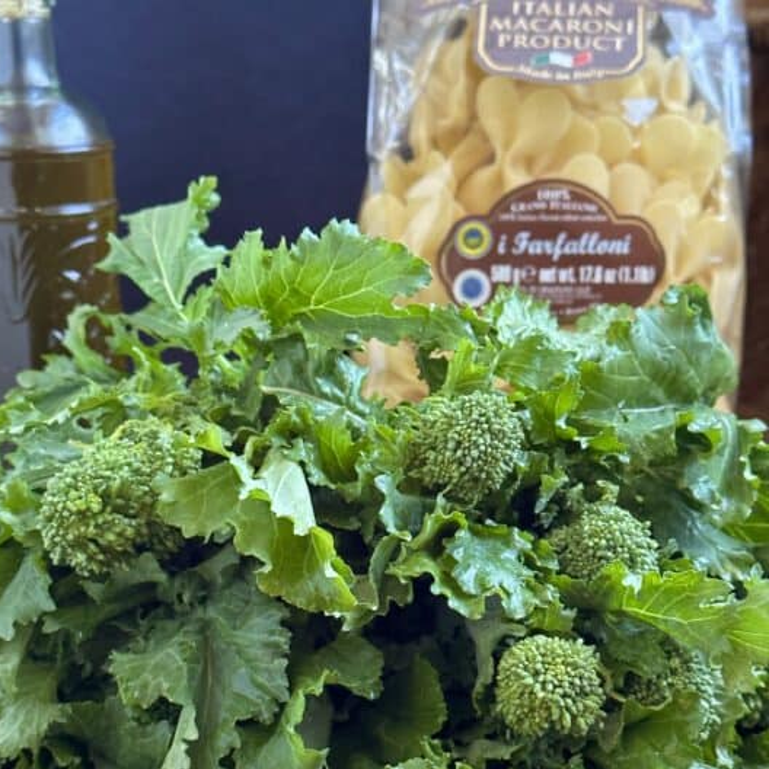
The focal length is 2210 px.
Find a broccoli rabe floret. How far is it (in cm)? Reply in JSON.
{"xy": [114, 498], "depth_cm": 61.9}
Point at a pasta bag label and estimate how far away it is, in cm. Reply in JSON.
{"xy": [552, 251], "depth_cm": 89.7}
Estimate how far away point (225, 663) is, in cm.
62.3
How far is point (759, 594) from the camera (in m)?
0.617
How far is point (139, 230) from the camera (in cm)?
71.5
